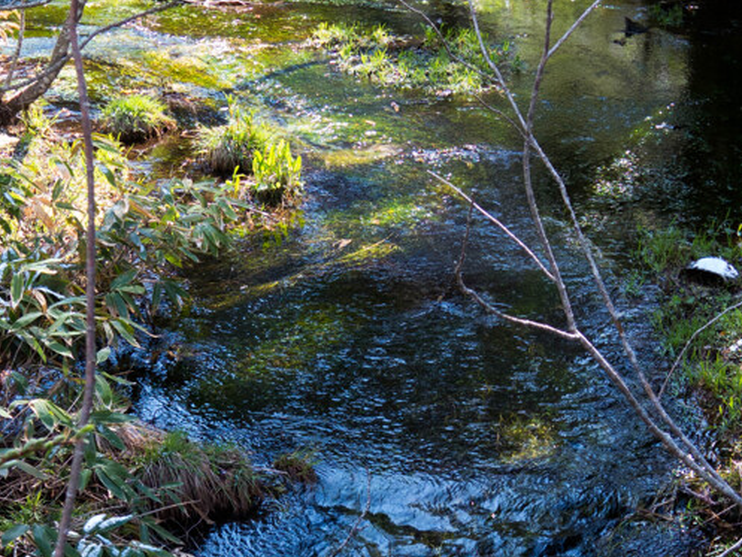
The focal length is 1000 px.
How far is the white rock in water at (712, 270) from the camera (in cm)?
544.1
